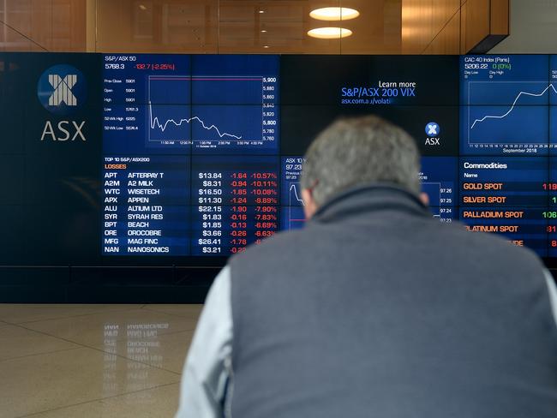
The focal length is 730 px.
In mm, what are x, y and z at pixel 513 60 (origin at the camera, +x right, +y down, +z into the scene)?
(2068, -1307, 6379)

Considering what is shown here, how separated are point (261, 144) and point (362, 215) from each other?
5432mm

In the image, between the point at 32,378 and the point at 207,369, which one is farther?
the point at 32,378

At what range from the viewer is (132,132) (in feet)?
21.4

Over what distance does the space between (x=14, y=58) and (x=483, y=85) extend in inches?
167

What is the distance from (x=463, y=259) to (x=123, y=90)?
19.2ft

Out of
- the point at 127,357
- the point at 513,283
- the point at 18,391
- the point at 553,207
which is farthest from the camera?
the point at 553,207

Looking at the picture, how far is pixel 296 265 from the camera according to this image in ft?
3.43

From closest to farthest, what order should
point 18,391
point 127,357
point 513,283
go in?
1. point 513,283
2. point 18,391
3. point 127,357

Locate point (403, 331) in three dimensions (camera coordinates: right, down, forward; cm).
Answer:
(17, 17, 99)

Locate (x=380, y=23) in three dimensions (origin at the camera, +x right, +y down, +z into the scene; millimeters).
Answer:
(942, -1722, 6734)

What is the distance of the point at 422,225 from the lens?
42.9 inches

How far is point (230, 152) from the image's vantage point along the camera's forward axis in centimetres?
652

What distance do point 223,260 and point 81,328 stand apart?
1.45m

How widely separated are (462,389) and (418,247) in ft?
0.67

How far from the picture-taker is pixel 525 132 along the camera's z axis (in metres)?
6.39

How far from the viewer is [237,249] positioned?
658cm

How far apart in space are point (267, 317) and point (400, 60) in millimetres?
5808

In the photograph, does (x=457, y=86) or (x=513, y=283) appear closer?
(x=513, y=283)

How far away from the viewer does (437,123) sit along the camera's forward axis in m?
6.47

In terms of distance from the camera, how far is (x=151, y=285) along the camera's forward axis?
678 centimetres

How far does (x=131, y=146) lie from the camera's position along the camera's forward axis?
651 centimetres

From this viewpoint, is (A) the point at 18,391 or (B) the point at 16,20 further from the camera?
(B) the point at 16,20
